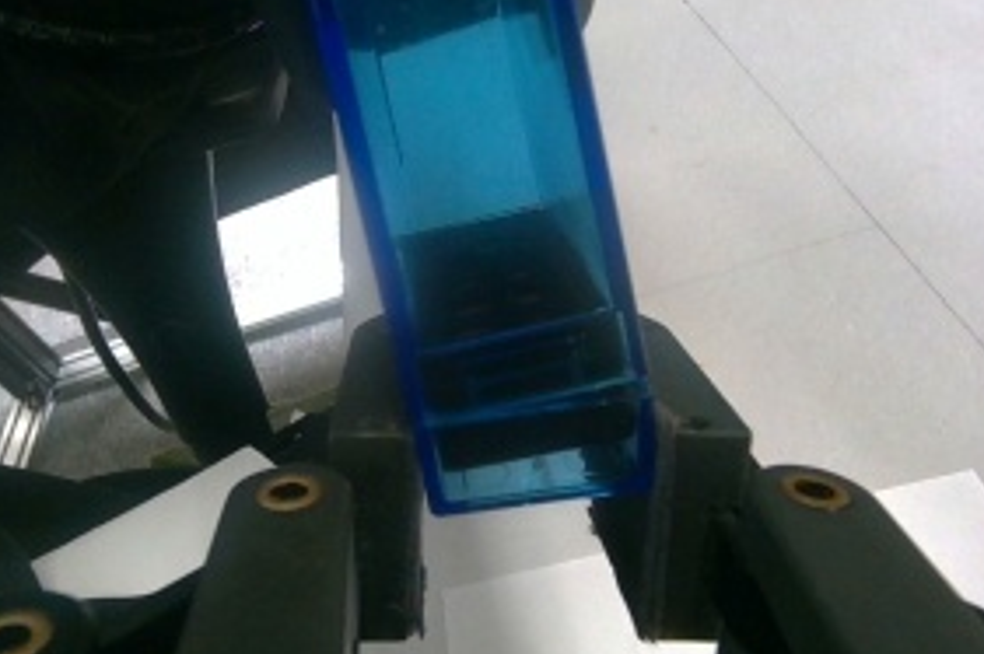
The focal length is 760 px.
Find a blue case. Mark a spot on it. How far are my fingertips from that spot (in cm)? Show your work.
Where the fingertips would meet: pixel (495, 386), depth ~ 11.2 cm
Blue case: pixel (484, 204), depth ~ 8.0 cm
Forward = object depth - fingertip depth = 8.0 - 11.2 = -3.2 cm
Right of the fingertips ~ -0.4 cm
Down from the fingertips ~ -2.1 cm
Total distance = sqrt(forward**2 + right**2 + down**2) = sqrt((-3.2)**2 + (-0.4)**2 + (-2.1)**2) = 3.8 cm
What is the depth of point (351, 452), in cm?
7.8
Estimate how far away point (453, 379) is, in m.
0.081
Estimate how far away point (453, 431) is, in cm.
8.2
